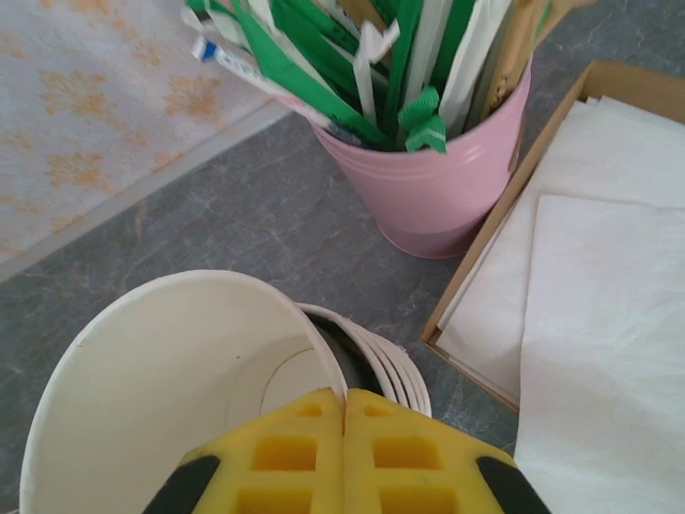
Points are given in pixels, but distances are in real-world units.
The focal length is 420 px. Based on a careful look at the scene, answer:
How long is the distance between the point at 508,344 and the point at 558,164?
129mm

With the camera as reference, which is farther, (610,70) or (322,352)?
(610,70)

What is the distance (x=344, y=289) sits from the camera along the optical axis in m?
0.333

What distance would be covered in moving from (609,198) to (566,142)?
48 millimetres

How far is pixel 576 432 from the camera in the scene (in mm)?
213

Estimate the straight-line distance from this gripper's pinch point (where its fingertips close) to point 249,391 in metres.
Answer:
0.079

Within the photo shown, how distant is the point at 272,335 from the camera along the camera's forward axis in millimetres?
148

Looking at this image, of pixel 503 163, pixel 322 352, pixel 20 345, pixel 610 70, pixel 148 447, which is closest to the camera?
pixel 322 352

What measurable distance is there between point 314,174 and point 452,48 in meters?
0.225

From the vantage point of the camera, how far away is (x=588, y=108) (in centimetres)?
28.7

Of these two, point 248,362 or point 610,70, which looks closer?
point 248,362

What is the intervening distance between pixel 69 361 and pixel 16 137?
0.354 metres

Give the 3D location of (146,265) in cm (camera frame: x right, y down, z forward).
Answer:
(-19.2, 1.1, 39.9)

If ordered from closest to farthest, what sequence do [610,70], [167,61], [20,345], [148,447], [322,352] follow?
[322,352] < [148,447] < [610,70] < [167,61] < [20,345]

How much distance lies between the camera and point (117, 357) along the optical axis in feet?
0.387

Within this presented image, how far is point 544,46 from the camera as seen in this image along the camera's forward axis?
337mm

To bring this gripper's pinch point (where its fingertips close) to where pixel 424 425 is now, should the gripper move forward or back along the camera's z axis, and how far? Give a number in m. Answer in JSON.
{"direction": "back", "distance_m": 0.020}

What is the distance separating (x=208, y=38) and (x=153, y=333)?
10.2 centimetres

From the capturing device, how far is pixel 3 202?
413 mm

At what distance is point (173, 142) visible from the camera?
0.429 metres

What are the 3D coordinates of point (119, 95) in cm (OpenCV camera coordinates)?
(-19.8, -13.7, 36.1)

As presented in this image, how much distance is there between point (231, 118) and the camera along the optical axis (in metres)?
0.428

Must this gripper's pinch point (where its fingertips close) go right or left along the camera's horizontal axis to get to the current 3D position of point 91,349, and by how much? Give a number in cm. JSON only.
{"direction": "left", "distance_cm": 6.9}

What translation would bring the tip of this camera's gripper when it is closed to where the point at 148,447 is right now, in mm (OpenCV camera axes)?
(-62, 25, 36)

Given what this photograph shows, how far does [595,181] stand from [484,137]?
0.484 ft

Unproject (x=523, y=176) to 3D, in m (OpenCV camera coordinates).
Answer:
(0.119, -0.052, 0.279)

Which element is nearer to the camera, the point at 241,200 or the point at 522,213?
the point at 522,213
